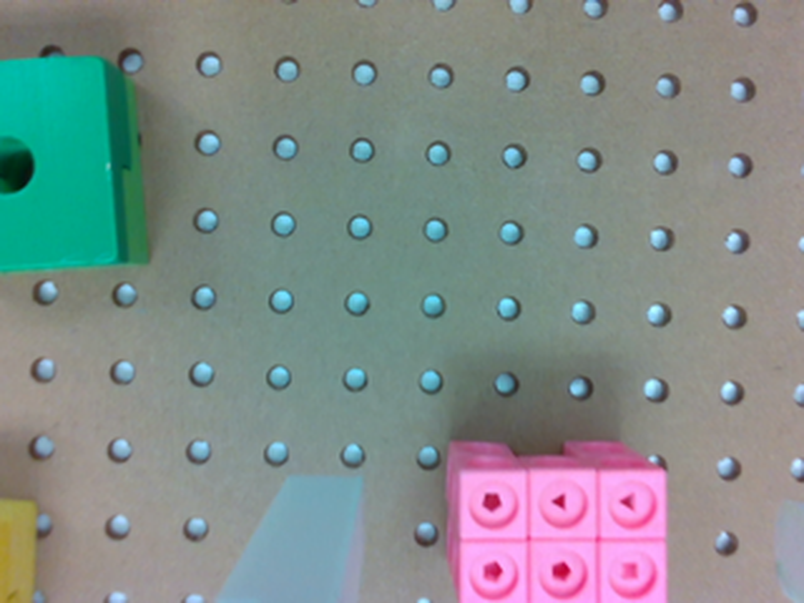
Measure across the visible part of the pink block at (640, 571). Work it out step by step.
True span ≈ 1.9 cm
Edge pixels: (601, 571), (667, 571)
Apparent span = 667 - 601 = 66 px
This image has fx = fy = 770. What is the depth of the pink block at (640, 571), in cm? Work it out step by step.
Depth = focal length × true span / apparent span = 770 × 1.9 / 66 = 22.2 cm
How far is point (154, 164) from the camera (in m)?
0.254
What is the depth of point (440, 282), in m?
0.257
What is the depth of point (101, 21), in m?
0.253
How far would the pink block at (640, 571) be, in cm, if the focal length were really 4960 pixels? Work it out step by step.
Depth = focal length × true span / apparent span = 4960 × 1.9 / 66 = 142.8 cm
